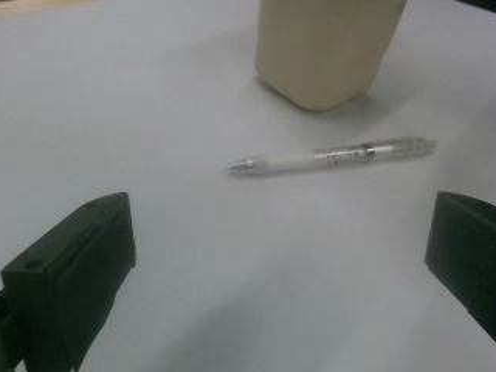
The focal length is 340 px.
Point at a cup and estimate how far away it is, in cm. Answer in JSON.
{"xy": [324, 51], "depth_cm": 21.7}
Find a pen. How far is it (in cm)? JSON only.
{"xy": [332, 155], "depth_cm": 21.5}
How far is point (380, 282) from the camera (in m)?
0.17
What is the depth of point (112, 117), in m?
0.23
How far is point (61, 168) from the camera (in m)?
0.20
